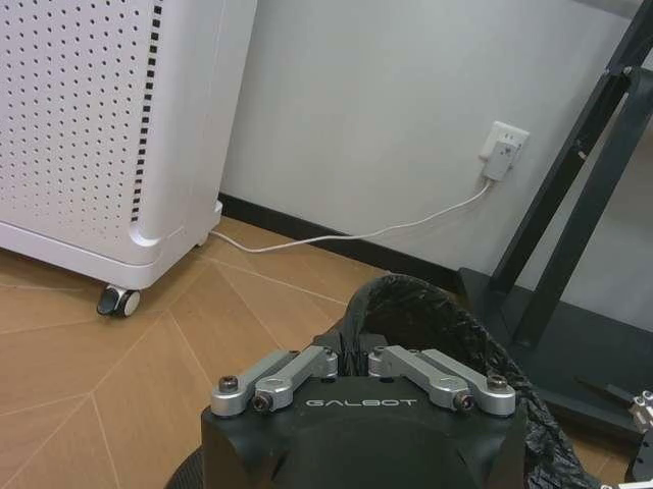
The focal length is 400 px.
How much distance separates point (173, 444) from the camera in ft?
1.541

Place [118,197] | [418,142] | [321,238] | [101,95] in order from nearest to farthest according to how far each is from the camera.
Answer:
[101,95] → [118,197] → [418,142] → [321,238]

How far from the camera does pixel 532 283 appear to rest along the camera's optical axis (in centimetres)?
103.7

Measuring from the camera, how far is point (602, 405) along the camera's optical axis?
2.164 ft

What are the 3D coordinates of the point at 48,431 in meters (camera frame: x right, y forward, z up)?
(-0.309, 0.439, -0.198)

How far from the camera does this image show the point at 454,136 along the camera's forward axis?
36.37 inches

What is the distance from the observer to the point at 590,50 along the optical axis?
0.824m

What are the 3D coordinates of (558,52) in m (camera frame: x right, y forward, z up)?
(0.479, 0.833, 0.417)

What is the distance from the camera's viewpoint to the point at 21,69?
485 millimetres

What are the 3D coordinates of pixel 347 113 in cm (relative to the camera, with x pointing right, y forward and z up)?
(4.3, 93.4, 32.1)

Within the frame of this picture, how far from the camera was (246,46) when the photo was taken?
0.690m

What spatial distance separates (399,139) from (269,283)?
45.1 centimetres

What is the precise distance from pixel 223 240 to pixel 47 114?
0.479 m

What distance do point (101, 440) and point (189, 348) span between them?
0.182 meters

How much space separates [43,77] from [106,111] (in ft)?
0.274

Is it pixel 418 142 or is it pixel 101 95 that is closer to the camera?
pixel 101 95

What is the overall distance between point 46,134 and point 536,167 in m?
0.943

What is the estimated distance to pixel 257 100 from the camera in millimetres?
946

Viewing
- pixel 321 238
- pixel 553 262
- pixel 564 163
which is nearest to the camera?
pixel 553 262

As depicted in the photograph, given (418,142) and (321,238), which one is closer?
(418,142)

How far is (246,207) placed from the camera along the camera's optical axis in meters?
1.051

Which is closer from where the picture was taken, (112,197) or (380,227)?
(112,197)

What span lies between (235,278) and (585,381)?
26.46 inches
